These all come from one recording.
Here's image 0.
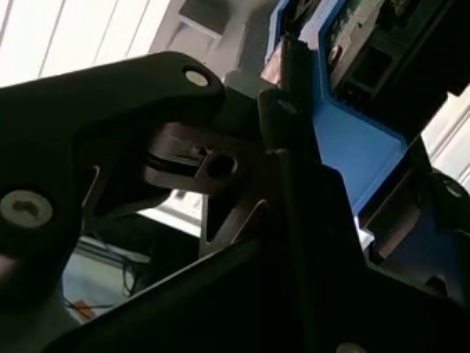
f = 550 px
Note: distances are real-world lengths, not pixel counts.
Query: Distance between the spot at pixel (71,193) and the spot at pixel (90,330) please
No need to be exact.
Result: around 0.02 metres
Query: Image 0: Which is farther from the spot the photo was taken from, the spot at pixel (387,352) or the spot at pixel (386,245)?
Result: the spot at pixel (386,245)
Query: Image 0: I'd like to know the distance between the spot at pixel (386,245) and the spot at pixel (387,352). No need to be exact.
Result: around 0.06 metres
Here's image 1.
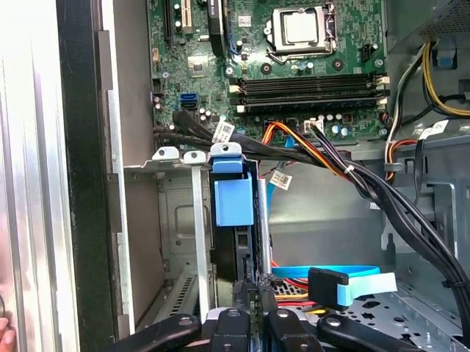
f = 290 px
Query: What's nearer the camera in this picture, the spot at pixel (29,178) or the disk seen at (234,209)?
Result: the disk seen at (234,209)
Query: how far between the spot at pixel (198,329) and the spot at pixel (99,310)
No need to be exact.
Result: around 0.07 metres
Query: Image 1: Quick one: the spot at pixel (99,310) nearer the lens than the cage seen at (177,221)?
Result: yep
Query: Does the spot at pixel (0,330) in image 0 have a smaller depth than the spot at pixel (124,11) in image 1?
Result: yep
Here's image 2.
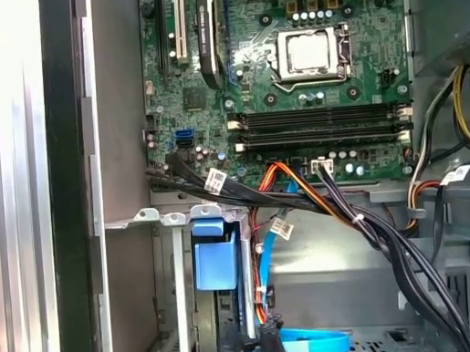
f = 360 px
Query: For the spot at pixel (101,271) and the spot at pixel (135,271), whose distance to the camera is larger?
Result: the spot at pixel (135,271)
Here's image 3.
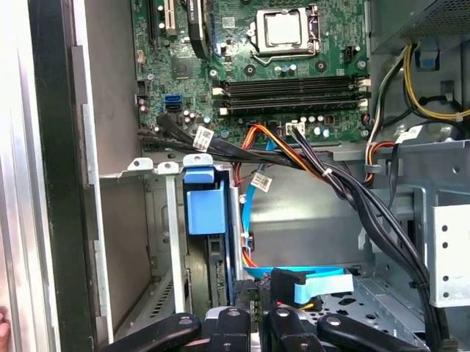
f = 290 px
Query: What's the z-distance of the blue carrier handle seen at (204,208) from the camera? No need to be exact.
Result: around 0.17 metres
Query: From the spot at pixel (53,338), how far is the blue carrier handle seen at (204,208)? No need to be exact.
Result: around 0.31 metres
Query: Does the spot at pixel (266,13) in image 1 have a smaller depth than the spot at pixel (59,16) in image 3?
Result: nope
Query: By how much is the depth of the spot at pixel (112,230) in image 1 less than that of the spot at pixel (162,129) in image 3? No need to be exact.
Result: 0.15 metres
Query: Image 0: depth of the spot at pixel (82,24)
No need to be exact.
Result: around 0.48 metres
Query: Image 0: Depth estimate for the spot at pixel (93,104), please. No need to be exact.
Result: around 0.09 metres
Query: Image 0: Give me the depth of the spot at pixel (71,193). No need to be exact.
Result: around 0.08 metres
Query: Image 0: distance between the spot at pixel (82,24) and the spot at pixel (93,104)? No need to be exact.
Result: around 0.41 metres
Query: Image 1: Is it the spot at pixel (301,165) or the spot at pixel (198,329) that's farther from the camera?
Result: the spot at pixel (301,165)
